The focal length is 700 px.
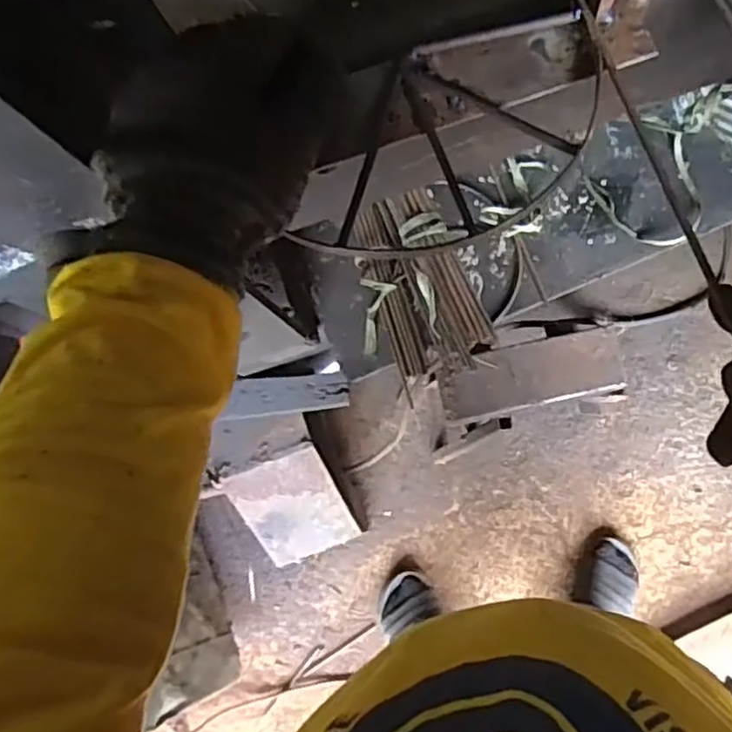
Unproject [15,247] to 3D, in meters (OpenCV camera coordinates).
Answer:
(-0.201, -0.071, 0.467)

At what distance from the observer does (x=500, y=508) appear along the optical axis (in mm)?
1292

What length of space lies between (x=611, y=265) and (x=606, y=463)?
479 mm

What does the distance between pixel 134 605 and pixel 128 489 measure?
0.043m

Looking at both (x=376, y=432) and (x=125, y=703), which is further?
(x=376, y=432)

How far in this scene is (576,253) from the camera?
931 mm

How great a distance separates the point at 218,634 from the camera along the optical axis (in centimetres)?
123.2

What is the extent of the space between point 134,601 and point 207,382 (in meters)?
0.098

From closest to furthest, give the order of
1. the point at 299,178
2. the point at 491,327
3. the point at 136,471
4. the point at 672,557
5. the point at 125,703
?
the point at 125,703 → the point at 136,471 → the point at 299,178 → the point at 491,327 → the point at 672,557

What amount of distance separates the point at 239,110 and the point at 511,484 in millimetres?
1048

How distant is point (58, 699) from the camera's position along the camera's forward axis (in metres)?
0.253

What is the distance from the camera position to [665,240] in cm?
90.8

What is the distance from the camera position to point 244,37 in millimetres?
383

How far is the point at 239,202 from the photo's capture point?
0.363 meters

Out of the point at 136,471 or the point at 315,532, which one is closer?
the point at 136,471

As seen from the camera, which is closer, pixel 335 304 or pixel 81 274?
pixel 81 274

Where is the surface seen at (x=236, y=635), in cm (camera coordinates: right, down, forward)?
(-21.4, 48.6, 133.6)

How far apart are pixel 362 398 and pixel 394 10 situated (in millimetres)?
845

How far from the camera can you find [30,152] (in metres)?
0.383

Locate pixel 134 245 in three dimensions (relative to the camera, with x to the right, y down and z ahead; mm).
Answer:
(-100, -55, 344)

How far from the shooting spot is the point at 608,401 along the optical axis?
1.275 m

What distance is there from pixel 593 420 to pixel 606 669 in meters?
1.007

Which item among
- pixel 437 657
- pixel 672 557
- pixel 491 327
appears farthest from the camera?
pixel 672 557
